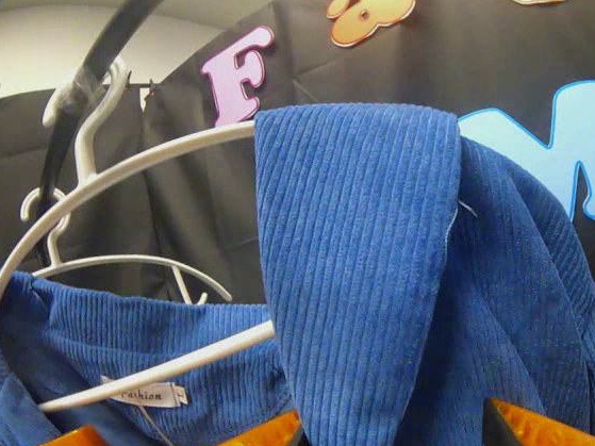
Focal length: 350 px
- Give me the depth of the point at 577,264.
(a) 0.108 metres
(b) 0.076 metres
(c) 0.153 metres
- (a) 0.108 metres
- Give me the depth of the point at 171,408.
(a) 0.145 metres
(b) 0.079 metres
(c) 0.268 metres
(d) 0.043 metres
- (a) 0.145 metres
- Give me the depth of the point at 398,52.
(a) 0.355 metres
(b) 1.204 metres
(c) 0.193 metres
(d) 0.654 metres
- (d) 0.654 metres
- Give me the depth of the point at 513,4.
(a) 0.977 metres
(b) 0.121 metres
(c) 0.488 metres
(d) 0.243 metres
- (c) 0.488 metres
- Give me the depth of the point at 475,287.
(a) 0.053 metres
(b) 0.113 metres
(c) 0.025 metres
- (b) 0.113 metres
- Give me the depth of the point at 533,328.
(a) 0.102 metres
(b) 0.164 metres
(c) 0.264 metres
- (a) 0.102 metres
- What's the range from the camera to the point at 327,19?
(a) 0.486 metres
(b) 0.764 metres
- (b) 0.764 metres
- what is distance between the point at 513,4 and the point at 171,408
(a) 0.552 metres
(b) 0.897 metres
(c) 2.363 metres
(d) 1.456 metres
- (b) 0.897 metres
